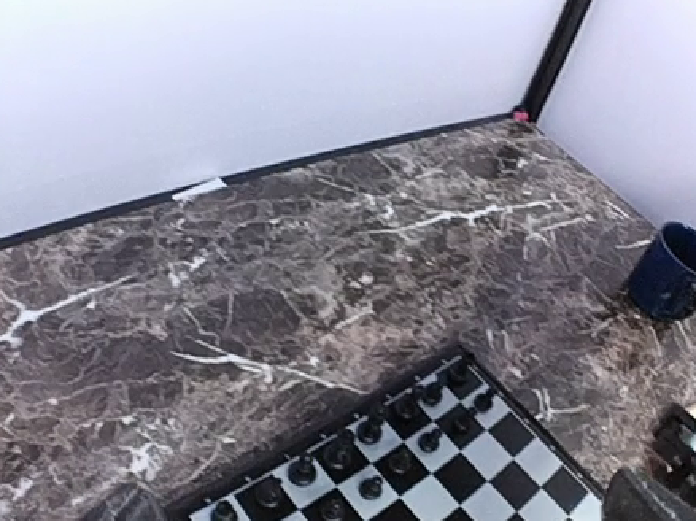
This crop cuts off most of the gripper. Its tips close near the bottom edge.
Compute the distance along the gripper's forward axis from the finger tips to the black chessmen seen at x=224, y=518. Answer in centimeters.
13.6
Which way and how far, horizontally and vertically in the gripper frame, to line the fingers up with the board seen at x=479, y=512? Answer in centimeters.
right 7.3 / down 24.1
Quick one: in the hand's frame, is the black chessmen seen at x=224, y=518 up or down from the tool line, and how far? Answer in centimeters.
down 19.9
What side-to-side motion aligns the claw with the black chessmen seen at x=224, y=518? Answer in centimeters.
left 9.5
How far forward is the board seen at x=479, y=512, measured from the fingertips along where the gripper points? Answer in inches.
6.9
